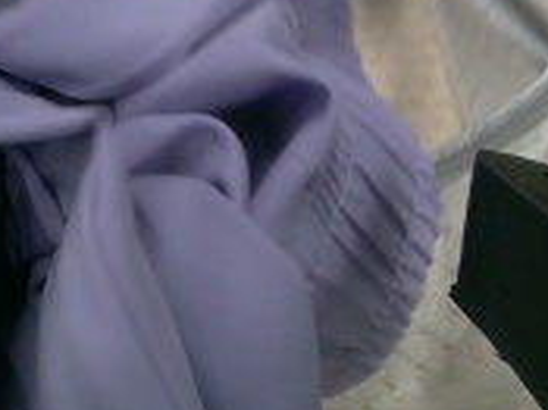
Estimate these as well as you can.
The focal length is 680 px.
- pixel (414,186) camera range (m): 0.102
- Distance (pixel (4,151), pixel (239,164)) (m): 0.032
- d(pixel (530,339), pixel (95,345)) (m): 0.051
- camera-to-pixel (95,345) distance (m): 0.069
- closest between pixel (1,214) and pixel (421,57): pixel (1,214)
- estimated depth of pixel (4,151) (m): 0.088
